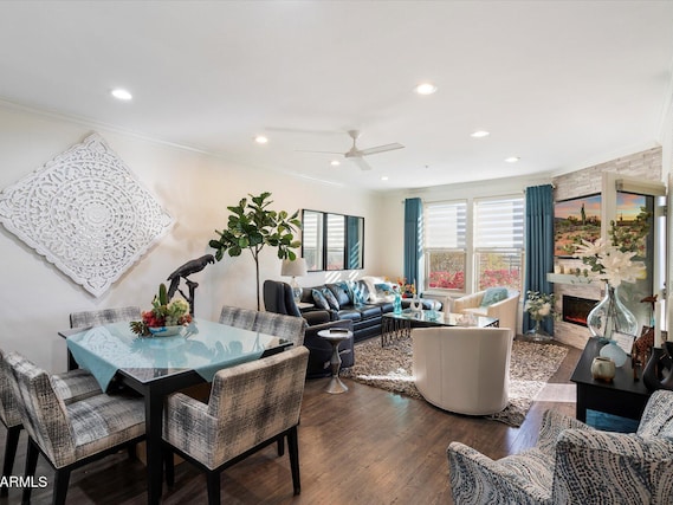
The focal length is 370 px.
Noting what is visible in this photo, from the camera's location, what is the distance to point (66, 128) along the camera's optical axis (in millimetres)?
3444

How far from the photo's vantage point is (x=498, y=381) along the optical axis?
9.86ft

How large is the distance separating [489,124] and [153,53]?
2.92 meters

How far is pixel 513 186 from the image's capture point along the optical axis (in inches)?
243

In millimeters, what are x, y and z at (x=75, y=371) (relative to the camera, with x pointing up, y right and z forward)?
(-829, -1812, 2566)

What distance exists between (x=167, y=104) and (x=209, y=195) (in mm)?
1641

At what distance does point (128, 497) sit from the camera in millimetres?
2057

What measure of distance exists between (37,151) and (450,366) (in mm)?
4031

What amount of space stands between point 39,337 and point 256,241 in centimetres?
221

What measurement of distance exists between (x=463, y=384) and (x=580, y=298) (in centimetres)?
345

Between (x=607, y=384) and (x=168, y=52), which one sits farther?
(x=168, y=52)

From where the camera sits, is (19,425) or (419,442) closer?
(19,425)

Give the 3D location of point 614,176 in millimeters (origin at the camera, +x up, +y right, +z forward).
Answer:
(491, 1805, 2360)

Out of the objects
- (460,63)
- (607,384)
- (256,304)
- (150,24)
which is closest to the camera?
(607,384)

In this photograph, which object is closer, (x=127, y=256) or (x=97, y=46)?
(x=97, y=46)

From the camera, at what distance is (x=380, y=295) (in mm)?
6823

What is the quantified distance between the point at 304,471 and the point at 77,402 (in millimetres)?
1419

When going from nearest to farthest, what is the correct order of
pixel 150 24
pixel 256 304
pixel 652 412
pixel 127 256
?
pixel 652 412 → pixel 150 24 → pixel 127 256 → pixel 256 304

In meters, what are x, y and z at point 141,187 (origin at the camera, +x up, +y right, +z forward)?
(0.70, -2.10, 3.97)

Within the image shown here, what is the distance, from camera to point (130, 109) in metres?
3.26

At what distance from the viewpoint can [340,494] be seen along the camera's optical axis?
2078 mm

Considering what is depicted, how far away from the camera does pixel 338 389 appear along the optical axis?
141 inches

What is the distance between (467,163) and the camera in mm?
5189
